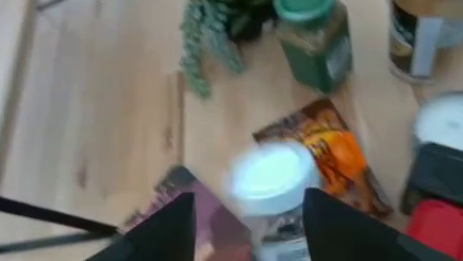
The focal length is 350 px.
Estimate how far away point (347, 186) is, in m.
0.270
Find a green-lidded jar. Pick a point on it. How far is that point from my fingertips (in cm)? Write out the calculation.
Where the fingertips would meet: at (252, 209), depth ≈ 11.0 cm
Green-lidded jar: at (313, 32), depth ≈ 25.0 cm
Forward = object depth - fingertip depth = 25.0 - 11.0 = 14.0 cm
Right of the fingertips ≈ 5.8 cm
Down from the fingertips ≈ -10.4 cm
Straight-line distance = sqrt(forward^2 + right^2 + down^2) = sqrt(14.0^2 + 5.8^2 + (-10.4)^2) = 18.4 cm
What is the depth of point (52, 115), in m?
0.473
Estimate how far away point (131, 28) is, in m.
0.472
